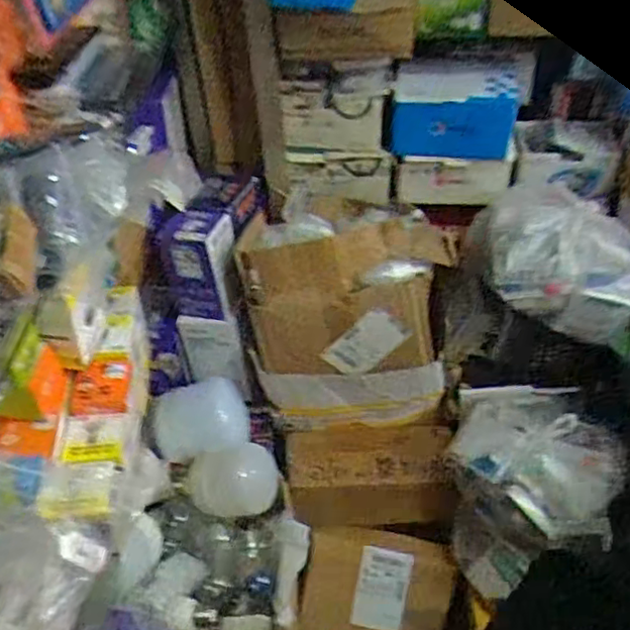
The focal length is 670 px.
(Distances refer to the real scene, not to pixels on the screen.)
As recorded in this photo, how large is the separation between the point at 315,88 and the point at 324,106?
3.4 cm

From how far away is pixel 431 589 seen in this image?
1.049 meters

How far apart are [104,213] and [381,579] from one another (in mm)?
764

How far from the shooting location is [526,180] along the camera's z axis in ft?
3.455

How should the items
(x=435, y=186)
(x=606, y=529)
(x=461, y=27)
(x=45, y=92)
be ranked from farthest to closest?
(x=435, y=186)
(x=461, y=27)
(x=606, y=529)
(x=45, y=92)

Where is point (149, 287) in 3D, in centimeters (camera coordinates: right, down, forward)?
(-26.4, -4.4, 106.5)

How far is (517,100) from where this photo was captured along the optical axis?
3.500 feet

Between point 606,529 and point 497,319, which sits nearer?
point 606,529

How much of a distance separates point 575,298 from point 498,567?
40.2 cm

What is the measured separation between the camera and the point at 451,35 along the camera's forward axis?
1.015 m

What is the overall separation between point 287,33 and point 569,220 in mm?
497

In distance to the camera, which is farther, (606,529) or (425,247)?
(425,247)

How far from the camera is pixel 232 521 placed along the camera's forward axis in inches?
38.67

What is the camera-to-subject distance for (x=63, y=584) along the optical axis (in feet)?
2.011

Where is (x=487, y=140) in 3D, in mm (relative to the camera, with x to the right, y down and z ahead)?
(282, -286, 1094)

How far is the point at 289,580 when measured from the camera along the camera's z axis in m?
0.920

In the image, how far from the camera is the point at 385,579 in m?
1.056

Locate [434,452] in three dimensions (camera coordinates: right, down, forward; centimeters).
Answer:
(18.4, 21.2, 102.6)

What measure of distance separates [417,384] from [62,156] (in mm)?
672

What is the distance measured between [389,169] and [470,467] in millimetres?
512

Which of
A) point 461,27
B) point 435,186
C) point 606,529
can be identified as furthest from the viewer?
point 435,186

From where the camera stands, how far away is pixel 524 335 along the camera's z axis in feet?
3.394
